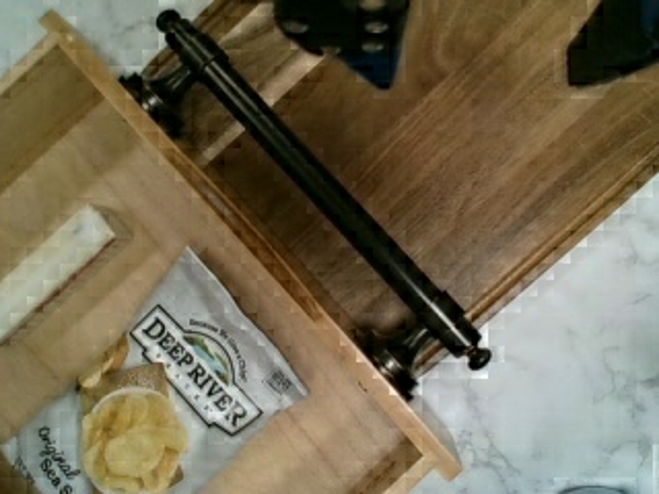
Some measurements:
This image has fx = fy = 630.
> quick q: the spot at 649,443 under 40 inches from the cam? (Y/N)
Y
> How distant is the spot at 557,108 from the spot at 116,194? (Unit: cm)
about 32.6 centimeters
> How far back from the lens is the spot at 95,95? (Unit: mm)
about 466 millimeters
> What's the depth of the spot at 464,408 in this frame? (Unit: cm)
about 45.1 centimeters
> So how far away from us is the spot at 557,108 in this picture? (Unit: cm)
about 45.0 centimeters
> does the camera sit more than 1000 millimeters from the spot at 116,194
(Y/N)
N
